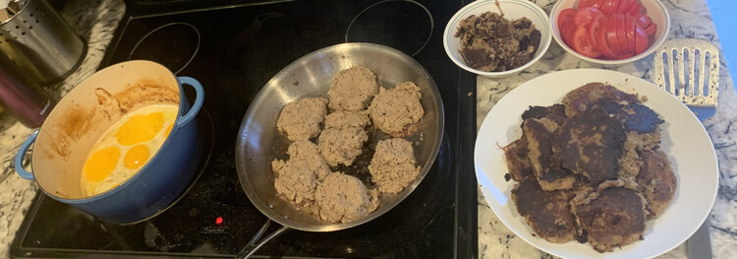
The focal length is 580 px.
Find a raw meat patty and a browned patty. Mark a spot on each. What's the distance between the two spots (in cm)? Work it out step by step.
Raw meat patty: pixel (344, 199), depth ≈ 76.4 cm
Browned patty: pixel (591, 145), depth ≈ 67.9 cm
Gap in the image plane ≈ 30.0 cm
Depth gap = 76.4 − 67.9 = 8.5 cm
Total distance = √(gap in the image plane² + depth gap²) = √(30.0² + 8.5²) = 31.2 cm
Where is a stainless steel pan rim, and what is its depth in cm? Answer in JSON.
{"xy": [318, 87], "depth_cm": 92.7}
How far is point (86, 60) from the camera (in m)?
1.087
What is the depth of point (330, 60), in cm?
92.1
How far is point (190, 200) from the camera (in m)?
0.868
